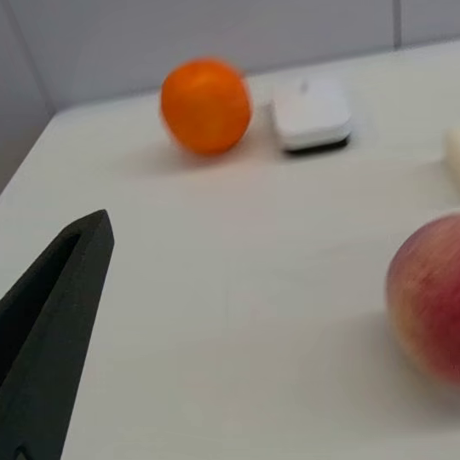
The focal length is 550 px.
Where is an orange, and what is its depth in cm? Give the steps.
Location: (203, 94)
Edge pixels: (205, 59), (205, 154)
Span in the image = 154 - 59 = 95 px
Actual span ≈ 7.7 cm
Depth = focal length · actual span / span in the image = 550 · 7.7 / 95 = 44.6 cm
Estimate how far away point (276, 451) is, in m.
0.241
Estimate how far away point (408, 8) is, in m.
0.587
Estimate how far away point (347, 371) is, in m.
0.269
